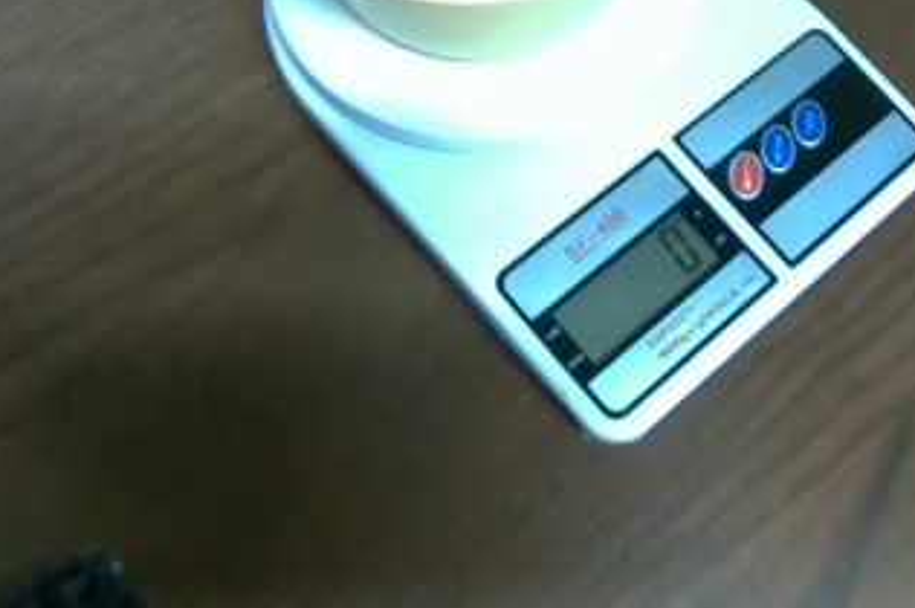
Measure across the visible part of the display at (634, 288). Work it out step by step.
Physical span ≈ 5.0 cm
Opposite edges: (574, 338), (699, 235)
Apparent span = √((699 − 574)² + (338 − 235)²) = 162 px
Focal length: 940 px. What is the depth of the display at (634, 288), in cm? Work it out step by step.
Depth = focal length × physical span / apparent span = 940 × 5.0 / 162 = 29.0 cm
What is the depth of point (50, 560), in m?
0.259
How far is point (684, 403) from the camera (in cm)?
28.3
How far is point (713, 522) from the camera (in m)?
0.270
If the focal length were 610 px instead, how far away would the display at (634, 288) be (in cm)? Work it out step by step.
Depth = focal length × physical span / apparent span = 610 × 5.0 / 162 = 18.8 cm
